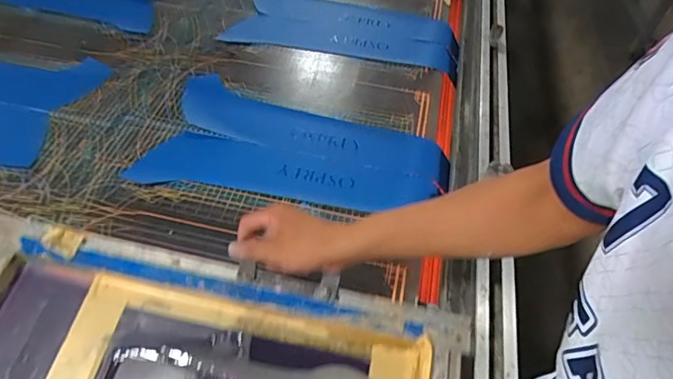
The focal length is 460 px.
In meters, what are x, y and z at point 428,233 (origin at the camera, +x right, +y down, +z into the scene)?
(0.088, 0.042, 0.443)

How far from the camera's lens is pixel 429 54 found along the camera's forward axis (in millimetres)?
889

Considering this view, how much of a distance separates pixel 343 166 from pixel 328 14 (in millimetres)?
390

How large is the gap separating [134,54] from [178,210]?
1.343ft

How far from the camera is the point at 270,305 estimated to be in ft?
1.62

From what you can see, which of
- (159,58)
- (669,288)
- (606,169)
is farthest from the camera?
(159,58)

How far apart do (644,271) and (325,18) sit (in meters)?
0.79

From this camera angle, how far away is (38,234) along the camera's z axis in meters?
0.51

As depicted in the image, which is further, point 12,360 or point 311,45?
point 311,45

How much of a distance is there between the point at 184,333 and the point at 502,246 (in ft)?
1.11

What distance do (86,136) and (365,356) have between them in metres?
0.58

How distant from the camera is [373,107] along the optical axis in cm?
80.8

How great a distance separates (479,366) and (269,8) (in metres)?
0.79

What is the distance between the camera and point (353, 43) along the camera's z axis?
0.90 metres

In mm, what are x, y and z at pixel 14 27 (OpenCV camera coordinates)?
(-661, -331, 929)

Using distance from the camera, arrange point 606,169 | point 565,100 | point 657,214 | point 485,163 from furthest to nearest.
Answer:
point 565,100 → point 485,163 → point 606,169 → point 657,214

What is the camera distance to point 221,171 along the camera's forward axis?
2.287 feet

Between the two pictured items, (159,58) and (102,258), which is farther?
(159,58)

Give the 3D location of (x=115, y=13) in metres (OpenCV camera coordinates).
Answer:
(-0.473, -0.377, 0.976)

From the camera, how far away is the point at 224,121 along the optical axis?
0.76 meters

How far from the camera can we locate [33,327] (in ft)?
1.55

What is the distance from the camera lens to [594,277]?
0.34 metres

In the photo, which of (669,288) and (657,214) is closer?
(669,288)
